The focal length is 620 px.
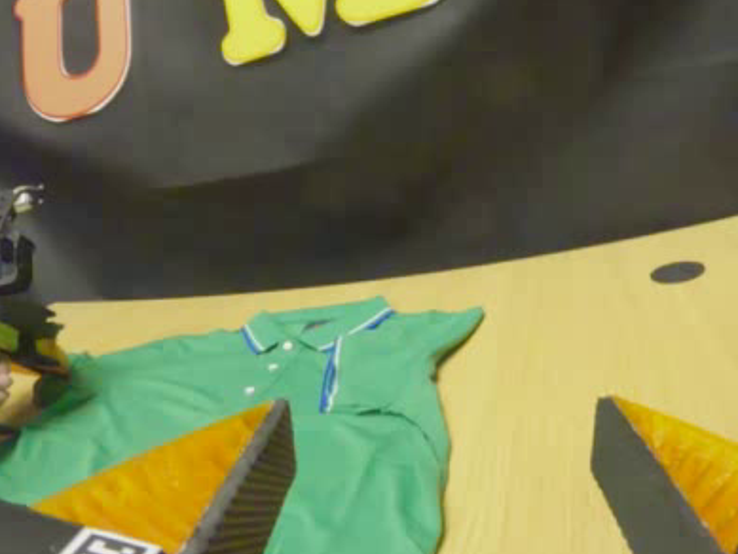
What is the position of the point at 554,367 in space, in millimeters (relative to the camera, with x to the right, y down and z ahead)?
(140, 84, 453)

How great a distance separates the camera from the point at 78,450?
46.8cm

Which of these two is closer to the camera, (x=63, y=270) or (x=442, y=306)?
(x=442, y=306)

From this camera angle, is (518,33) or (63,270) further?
(63,270)

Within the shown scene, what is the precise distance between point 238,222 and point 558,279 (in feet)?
1.58

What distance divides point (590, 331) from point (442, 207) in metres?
0.33

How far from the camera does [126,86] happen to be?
33.87 inches

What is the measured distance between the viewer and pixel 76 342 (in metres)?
0.76

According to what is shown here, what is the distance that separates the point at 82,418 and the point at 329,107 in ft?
1.70

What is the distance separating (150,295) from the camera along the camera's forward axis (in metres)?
1.00

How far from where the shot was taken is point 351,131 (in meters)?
0.75

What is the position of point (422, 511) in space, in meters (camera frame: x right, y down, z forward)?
(0.026, 0.157, 0.329)

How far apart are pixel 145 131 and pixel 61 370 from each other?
1.550 feet

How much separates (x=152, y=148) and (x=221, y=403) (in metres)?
0.53

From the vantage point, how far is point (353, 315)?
2.081 ft

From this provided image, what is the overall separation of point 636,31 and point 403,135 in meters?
0.32

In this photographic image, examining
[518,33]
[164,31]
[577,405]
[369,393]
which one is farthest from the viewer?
[164,31]

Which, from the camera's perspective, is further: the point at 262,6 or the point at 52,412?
the point at 262,6

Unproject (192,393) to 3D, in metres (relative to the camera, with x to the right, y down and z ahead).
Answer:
(-0.164, 0.129, 0.543)

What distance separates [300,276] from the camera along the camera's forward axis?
35.14 inches

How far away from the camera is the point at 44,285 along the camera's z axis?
42.61 inches

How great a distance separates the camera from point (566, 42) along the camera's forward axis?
61.0 centimetres

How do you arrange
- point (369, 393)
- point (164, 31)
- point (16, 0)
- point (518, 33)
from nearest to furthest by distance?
point (369, 393) → point (518, 33) → point (164, 31) → point (16, 0)
